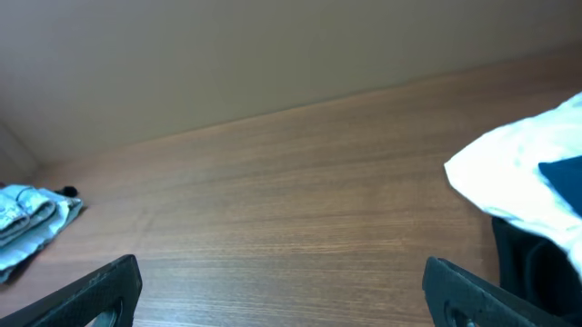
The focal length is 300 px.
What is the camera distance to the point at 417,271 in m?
0.258

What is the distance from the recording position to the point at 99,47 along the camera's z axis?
2.054ft

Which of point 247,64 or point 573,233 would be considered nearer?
point 573,233

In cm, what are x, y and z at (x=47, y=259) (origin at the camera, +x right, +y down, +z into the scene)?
(-38.7, 15.6, 47.0)

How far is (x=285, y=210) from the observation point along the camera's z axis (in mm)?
379

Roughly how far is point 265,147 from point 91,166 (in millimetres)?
527

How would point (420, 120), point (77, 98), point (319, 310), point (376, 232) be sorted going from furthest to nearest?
point (77, 98), point (420, 120), point (376, 232), point (319, 310)

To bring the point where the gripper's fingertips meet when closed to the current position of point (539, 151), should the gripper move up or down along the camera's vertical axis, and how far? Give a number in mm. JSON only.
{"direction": "up", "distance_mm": 47}

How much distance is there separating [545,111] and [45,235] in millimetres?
789

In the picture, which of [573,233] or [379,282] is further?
[379,282]

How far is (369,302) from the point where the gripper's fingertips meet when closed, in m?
0.190

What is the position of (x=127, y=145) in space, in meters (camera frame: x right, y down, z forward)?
(-0.434, -0.046, 0.794)

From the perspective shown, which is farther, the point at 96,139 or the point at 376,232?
the point at 96,139

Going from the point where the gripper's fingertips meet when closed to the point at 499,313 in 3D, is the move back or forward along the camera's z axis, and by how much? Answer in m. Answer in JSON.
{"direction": "back", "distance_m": 0.031}

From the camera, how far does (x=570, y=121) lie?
1.088ft

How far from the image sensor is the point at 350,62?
554mm

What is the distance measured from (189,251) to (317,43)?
415 millimetres

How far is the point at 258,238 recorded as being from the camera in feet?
1.162

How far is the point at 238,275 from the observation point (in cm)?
31.8

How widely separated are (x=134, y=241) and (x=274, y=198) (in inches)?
8.65

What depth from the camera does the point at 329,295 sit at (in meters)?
0.267

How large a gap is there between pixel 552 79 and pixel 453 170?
24.4 cm

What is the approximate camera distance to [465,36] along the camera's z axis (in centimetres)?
49.4

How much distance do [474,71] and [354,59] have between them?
208mm

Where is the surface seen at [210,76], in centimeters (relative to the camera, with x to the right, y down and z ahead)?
(-16.5, -18.2, 62.4)

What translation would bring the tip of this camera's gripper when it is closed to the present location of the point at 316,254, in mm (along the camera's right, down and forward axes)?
(29, 61, 213)

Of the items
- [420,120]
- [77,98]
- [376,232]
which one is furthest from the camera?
[77,98]
